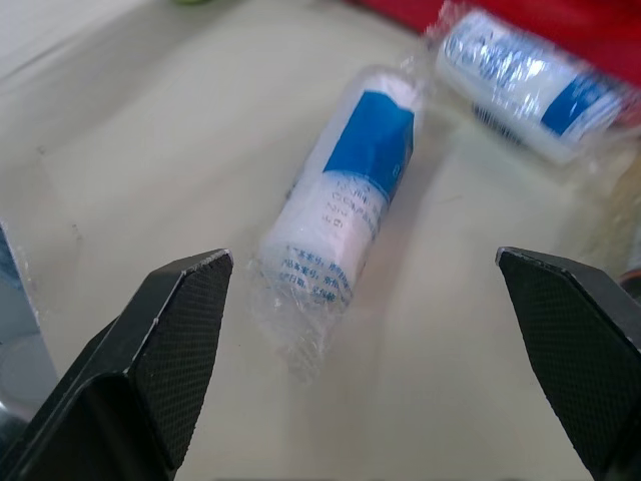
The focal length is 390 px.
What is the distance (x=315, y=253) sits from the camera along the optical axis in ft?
0.412

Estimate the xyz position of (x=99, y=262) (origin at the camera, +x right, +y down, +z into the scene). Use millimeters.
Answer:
(-95, 10, 165)

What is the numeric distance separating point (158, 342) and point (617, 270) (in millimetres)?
126

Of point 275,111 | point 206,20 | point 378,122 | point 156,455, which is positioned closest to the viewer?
point 156,455

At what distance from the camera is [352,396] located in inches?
4.53

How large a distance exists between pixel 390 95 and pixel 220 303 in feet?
0.330

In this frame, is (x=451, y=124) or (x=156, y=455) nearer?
(x=156, y=455)

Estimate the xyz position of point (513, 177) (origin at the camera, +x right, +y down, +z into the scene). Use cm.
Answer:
(6.9, -2.2, 14.1)

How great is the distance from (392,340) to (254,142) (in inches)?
4.22

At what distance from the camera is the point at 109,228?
173 millimetres

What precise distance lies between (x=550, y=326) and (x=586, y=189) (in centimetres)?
7.8

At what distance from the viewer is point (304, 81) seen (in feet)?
0.623

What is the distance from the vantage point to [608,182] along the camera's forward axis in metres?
0.131

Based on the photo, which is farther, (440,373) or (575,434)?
(440,373)

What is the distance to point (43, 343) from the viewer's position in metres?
0.151

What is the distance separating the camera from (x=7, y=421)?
220mm

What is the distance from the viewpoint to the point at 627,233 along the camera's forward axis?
0.121 metres

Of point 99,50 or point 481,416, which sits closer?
point 481,416

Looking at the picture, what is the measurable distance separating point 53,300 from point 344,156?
0.133 metres

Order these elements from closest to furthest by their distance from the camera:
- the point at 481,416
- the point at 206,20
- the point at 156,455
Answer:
the point at 156,455 < the point at 481,416 < the point at 206,20

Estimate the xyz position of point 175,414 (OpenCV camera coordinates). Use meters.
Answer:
(-0.025, 0.030, 0.066)

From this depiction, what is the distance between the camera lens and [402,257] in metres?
0.135

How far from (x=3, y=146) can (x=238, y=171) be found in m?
0.163
